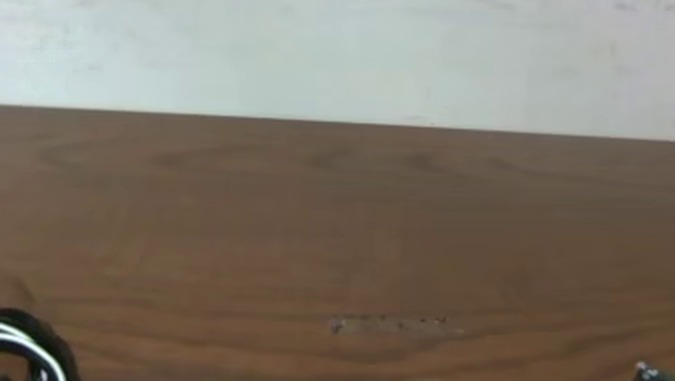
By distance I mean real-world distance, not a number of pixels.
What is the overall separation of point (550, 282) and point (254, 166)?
0.256 m

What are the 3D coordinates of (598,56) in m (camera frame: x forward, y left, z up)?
(0.587, -0.249, 0.128)

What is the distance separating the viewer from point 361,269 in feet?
1.307

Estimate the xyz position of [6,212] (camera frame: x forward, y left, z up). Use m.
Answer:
(0.431, 0.246, -0.016)

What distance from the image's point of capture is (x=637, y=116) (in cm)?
61.6

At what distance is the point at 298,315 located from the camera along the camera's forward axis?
1.166 ft

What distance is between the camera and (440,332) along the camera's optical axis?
13.82 inches

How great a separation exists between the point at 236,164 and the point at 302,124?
0.107 metres

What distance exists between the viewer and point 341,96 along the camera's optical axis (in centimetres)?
59.8

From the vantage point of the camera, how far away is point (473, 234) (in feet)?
1.467

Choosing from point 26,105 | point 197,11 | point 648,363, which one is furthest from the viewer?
point 26,105

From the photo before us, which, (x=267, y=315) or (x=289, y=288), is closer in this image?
(x=267, y=315)

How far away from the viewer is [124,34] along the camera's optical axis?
56.4 centimetres

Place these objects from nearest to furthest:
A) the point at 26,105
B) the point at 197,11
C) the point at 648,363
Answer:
the point at 648,363 < the point at 197,11 < the point at 26,105

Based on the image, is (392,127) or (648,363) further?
(392,127)

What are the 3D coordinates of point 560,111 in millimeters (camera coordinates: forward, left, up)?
(612, -222, 79)

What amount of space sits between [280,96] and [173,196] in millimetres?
177

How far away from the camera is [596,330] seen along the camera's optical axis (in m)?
0.364

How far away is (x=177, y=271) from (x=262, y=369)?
0.102 metres

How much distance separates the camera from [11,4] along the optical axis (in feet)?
1.800

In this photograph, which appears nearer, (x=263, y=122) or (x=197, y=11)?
(x=197, y=11)

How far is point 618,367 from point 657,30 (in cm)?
37.4

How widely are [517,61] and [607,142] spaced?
12.6 centimetres
